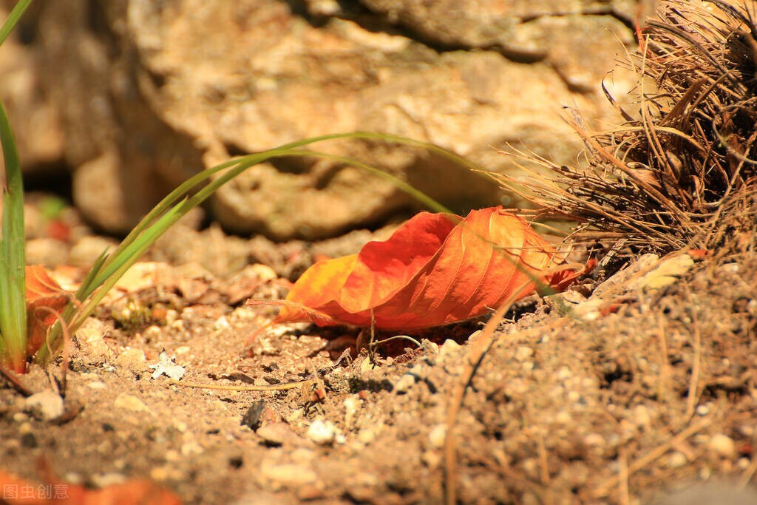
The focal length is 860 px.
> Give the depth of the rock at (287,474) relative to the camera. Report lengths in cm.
16
